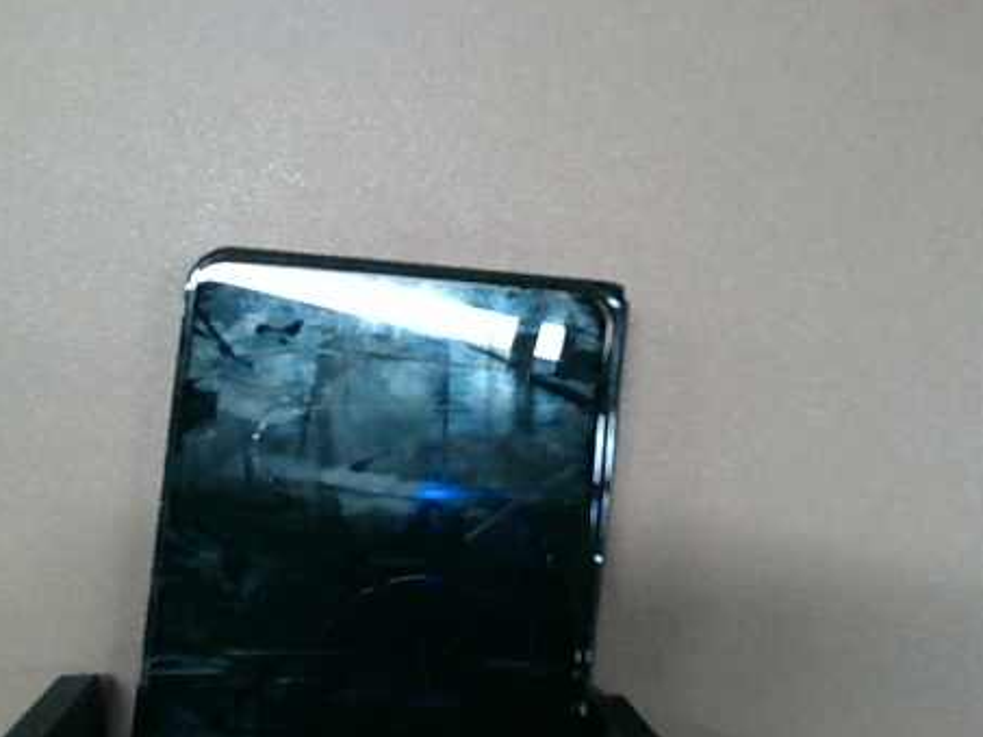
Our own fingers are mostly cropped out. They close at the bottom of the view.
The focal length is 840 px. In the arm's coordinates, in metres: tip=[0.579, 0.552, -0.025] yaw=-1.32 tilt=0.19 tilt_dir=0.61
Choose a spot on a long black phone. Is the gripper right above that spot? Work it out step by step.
Long black phone: pixel (376, 592)
Where the gripper would land: (358, 703)
Gap right in the image: about 0.007 m
Gap up in the image: about 0.027 m
Image right, in the arm's axes = (cos(yaw), sin(yaw)) = (cos(-1.32), sin(-1.32)) = (0.248, -0.969)
Image up, in the arm's axes = (-sin(yaw), cos(yaw)) = (0.969, 0.248)
Move = gap right * image right + gap up * image up = 0.007 * (0.248, -0.969) + 0.027 * (0.969, 0.248) = (0.028, 0.000) m
Goal = tip + move = (0.579, 0.552) + (0.028, 0.000) = (0.607, 0.552) m
Distance to move = sqrt(0.028^2 + 0.000^2) = 0.028 m
Lined up (within 0.02 m)? 0.028 >= 0.02, so no
